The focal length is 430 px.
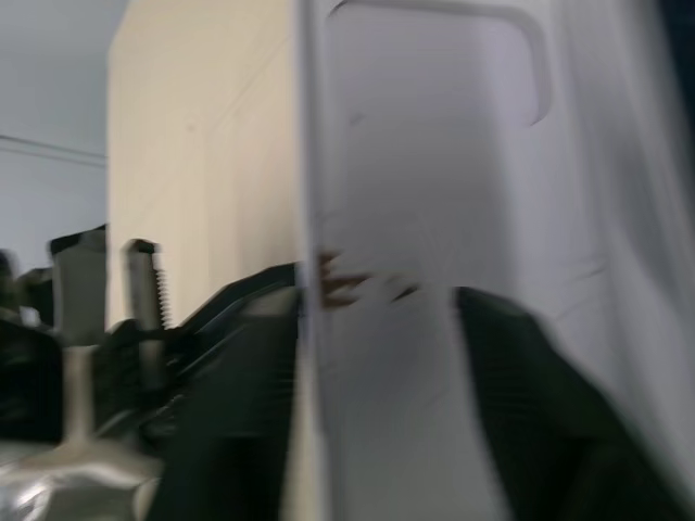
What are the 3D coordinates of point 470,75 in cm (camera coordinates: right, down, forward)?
(4.1, -5.9, 13.5)

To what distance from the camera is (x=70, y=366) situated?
14.6cm

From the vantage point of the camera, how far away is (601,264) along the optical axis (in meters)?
0.124

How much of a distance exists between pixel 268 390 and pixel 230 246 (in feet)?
0.871

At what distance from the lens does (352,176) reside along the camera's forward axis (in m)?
0.115

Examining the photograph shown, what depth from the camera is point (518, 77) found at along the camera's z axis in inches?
5.44

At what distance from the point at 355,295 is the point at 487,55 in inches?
3.60

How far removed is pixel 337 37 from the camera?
123mm

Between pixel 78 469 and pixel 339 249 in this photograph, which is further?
pixel 78 469

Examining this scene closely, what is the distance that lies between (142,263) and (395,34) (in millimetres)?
124

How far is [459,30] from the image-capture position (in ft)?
0.447

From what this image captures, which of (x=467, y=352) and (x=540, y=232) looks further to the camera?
(x=540, y=232)

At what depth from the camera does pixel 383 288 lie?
113mm

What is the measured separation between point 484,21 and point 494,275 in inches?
3.30

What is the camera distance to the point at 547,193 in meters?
0.131

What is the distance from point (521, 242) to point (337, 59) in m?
0.077

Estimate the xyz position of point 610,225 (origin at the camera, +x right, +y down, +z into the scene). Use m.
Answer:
(0.079, -0.010, 0.124)

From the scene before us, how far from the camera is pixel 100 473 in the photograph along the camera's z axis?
155 mm

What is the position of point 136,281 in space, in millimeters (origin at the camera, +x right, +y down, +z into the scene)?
(-80, 8, 166)
